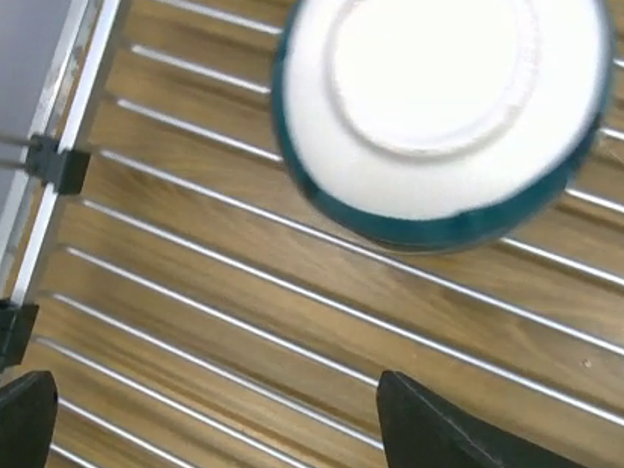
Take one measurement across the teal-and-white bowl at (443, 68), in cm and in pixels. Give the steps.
Actual size ≈ 10.0 cm
Edge pixels: (271, 96), (611, 96)
Apparent size = 611 - 271 = 340 px
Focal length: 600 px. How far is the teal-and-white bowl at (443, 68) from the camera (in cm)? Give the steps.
Depth = focal length * actual size / apparent size = 600 * 10.0 / 340 = 17.6 cm
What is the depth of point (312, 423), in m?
0.296
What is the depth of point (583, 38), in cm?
16.3
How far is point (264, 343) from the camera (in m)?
0.300
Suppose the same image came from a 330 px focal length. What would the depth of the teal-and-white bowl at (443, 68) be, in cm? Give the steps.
Depth = focal length * actual size / apparent size = 330 * 10.0 / 340 = 9.7 cm
